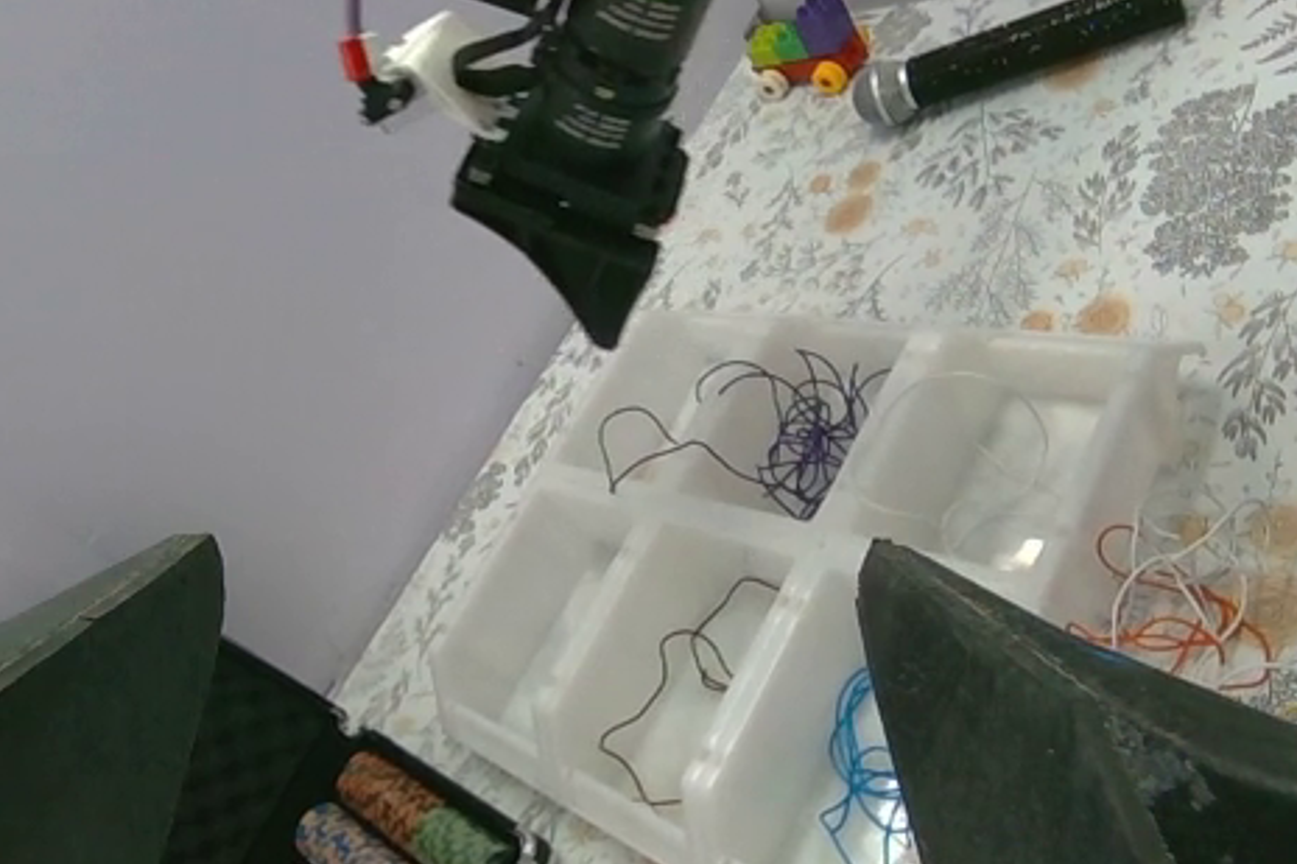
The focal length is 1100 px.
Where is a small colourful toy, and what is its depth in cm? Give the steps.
Pixel: (817, 51)
Endpoints: (758, 86), (855, 25)
Span in pixels = √((855 - 758)² + (86 - 25)²) = 115 px
Physical span ≈ 10.1 cm
Depth = focal length · physical span / span in pixels = 1100 · 10.1 / 115 = 96.6 cm
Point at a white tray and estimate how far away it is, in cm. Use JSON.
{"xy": [756, 742], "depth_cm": 54.2}
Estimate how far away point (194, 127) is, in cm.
78.0
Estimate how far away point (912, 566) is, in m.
0.131
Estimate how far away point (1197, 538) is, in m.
0.534
